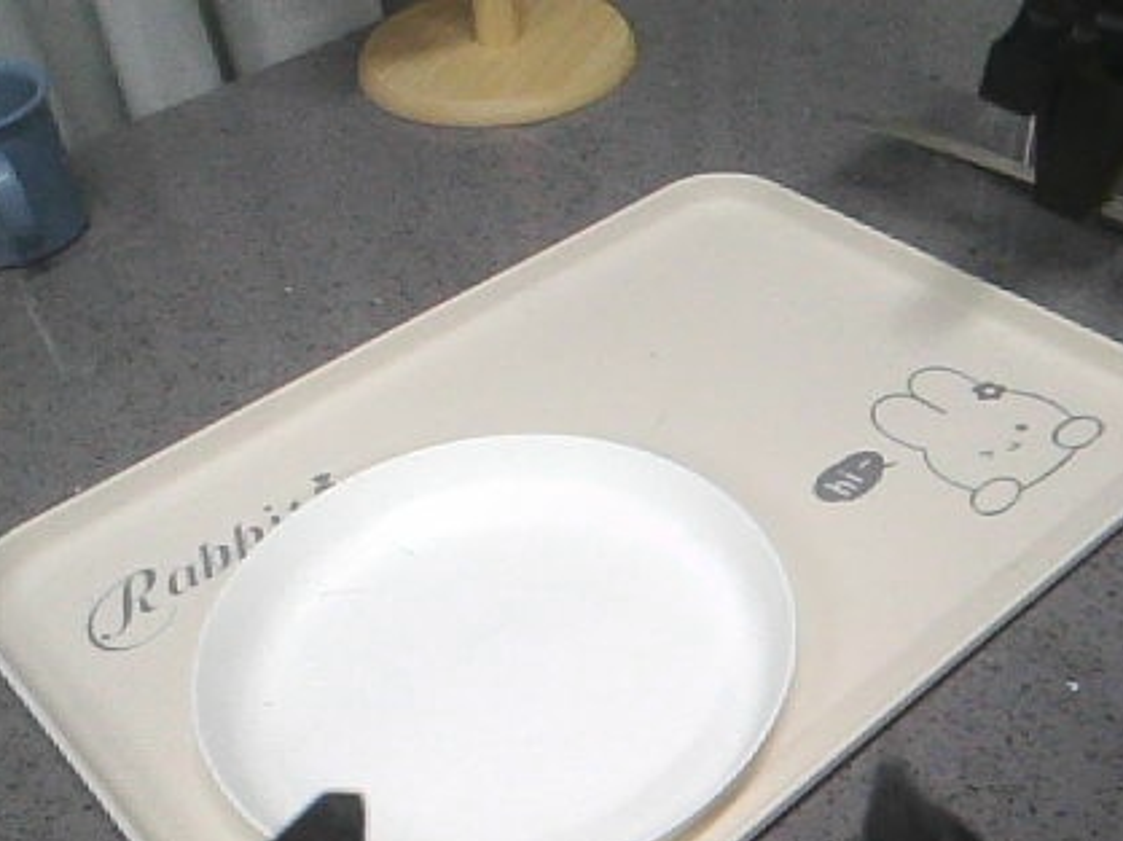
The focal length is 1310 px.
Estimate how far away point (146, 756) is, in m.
0.40
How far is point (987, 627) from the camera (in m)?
0.41
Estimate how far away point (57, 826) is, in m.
0.39
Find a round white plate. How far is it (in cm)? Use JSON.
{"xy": [517, 638], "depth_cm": 41.9}
